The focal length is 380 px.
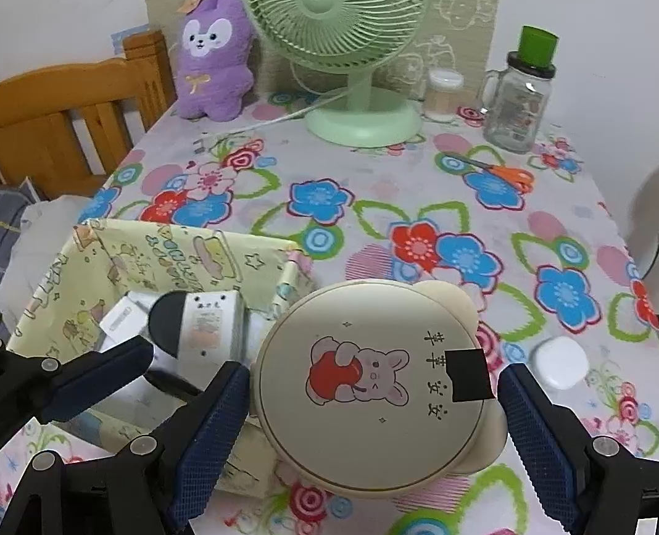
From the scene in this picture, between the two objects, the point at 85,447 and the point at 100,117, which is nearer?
the point at 85,447

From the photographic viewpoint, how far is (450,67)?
1.801 feet

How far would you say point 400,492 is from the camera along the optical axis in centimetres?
9.2

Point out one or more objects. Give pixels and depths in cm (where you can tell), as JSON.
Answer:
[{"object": "white earbud case", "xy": [559, 361], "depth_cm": 26.8}, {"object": "yellow patterned box", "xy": [70, 278], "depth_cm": 25.8}, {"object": "purple plush", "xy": [211, 56], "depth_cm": 48.9}, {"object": "wooden chair", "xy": [52, 123]}, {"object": "green fan", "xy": [341, 12], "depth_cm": 32.7}, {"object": "green-lidded glass jar", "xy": [521, 98]}]

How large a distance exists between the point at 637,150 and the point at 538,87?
38.8 centimetres

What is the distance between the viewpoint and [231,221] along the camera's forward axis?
0.407m

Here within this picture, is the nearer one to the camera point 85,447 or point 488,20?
point 85,447

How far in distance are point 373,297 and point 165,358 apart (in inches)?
8.86

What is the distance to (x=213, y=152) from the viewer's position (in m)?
0.501

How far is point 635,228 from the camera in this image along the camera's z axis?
71.3cm

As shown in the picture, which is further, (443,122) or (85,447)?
(443,122)

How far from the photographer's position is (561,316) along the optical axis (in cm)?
31.5

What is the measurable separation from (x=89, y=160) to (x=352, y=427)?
3.114 ft

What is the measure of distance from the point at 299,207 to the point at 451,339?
1.060 feet

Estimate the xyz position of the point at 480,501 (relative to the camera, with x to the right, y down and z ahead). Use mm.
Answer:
(102, 168, 218)

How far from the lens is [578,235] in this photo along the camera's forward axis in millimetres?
385

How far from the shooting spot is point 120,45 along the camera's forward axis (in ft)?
1.833

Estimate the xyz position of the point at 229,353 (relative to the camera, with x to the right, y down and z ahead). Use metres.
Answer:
(-0.071, 0.059, 0.256)
